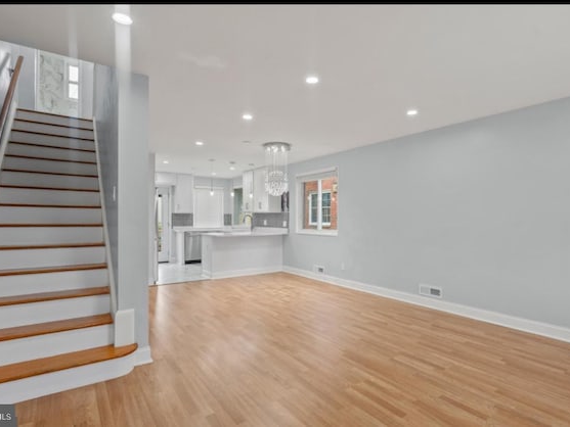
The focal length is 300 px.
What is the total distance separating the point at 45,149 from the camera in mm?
3924

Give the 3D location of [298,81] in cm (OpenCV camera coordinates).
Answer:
(12, -122, 278)

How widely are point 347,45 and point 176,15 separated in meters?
1.17

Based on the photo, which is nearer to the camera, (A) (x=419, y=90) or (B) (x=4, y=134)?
(A) (x=419, y=90)

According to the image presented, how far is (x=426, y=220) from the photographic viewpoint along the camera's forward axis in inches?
173

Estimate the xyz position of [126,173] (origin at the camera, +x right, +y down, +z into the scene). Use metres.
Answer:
(-1.34, -0.34, 2.49)

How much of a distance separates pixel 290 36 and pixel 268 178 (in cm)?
315

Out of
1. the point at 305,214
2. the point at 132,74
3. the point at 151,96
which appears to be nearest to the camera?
the point at 132,74

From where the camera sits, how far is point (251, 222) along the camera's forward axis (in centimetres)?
843

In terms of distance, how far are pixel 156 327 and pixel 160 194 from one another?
574 centimetres

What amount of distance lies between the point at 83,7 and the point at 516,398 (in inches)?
150

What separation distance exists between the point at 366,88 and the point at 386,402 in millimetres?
2639

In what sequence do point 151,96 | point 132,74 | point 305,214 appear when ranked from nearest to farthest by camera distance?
1. point 132,74
2. point 151,96
3. point 305,214

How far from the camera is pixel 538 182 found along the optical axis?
11.2 ft

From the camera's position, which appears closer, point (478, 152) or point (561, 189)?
point (561, 189)

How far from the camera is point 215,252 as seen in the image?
6080 millimetres

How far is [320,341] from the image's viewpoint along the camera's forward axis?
3076 millimetres

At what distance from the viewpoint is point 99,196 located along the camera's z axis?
3.57 meters

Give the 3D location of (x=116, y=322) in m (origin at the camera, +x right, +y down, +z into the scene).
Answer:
(-1.36, 0.88, 2.38)

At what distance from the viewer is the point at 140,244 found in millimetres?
2532

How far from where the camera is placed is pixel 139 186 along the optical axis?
2.54 meters

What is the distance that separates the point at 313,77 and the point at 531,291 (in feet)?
10.8

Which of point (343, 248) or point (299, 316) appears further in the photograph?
point (343, 248)
